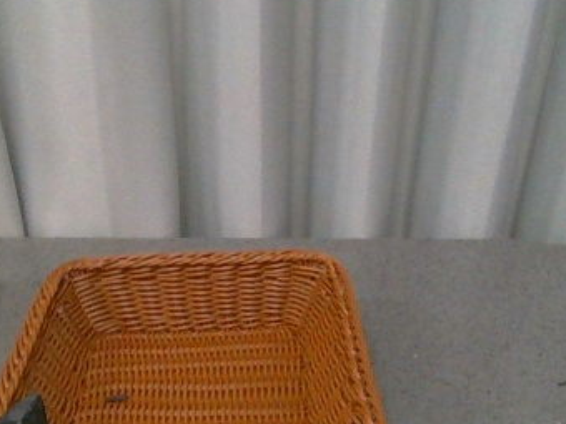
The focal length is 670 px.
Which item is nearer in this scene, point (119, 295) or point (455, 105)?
point (119, 295)

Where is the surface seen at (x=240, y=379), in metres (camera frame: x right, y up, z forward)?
(-0.033, -0.129, 0.498)

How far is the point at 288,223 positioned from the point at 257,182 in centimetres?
7.4

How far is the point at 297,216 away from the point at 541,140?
0.275 meters

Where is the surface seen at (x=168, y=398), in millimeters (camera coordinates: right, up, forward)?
(-84, -138, 477)

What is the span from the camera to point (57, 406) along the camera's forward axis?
449mm

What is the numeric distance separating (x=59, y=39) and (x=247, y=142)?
0.204 meters

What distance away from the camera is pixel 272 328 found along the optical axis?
0.559 meters

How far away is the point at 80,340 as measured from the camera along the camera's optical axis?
525 millimetres

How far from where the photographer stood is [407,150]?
72.2 centimetres

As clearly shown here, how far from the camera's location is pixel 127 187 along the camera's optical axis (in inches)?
27.19

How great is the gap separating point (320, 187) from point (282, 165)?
51mm

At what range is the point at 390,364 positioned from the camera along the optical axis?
53.7 cm

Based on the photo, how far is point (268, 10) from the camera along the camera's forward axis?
63.2 cm

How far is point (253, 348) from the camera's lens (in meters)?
0.533

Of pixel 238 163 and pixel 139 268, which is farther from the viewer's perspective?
pixel 238 163

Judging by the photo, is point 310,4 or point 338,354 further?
point 310,4

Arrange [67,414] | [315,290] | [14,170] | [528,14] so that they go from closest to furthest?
[67,414], [315,290], [528,14], [14,170]

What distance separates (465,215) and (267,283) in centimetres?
28.3

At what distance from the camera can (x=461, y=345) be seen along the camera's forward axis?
567 mm

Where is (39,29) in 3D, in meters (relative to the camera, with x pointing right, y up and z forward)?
(-0.226, 0.169, 0.618)

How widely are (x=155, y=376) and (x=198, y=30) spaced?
0.335 metres

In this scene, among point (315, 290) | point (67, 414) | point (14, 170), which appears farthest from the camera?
point (14, 170)
